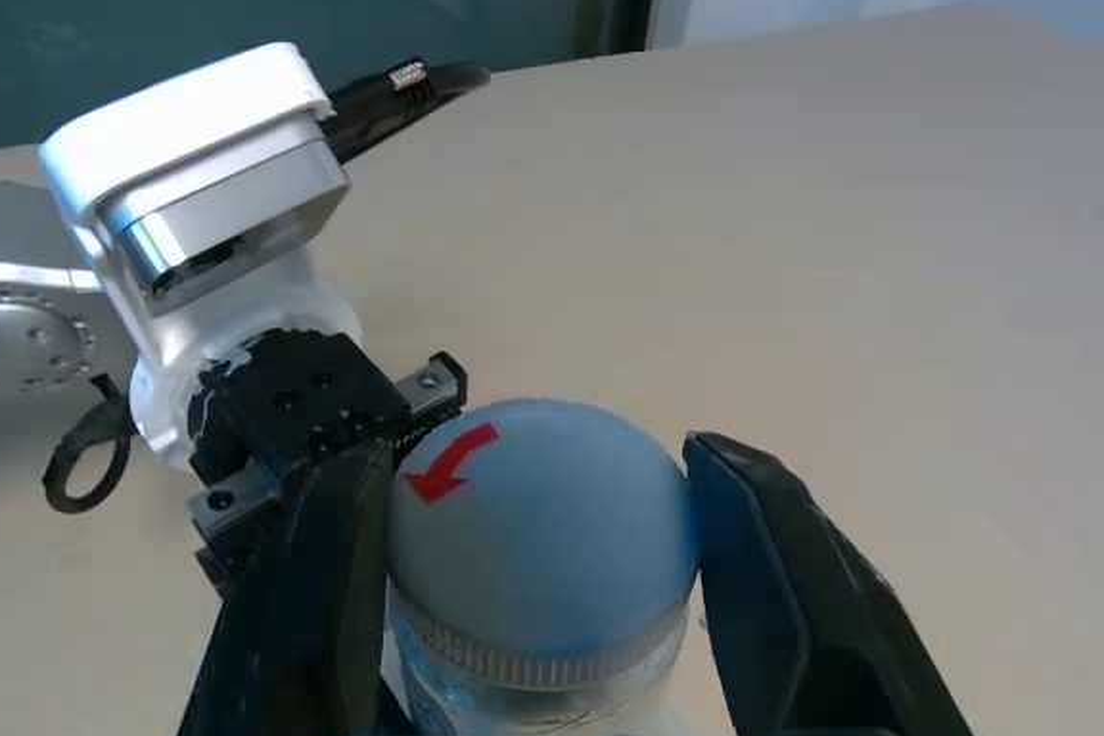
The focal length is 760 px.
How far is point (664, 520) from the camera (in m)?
0.114
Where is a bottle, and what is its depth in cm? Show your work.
Location: (543, 535)
Endpoints: (393, 587), (690, 587)
Span in the image = 690 - 393 = 297 px
True span ~ 4.4 cm
Depth = focal length * true span / span in the image = 760 * 4.4 / 297 = 11.3 cm
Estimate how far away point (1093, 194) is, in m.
0.568
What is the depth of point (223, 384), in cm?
18.8
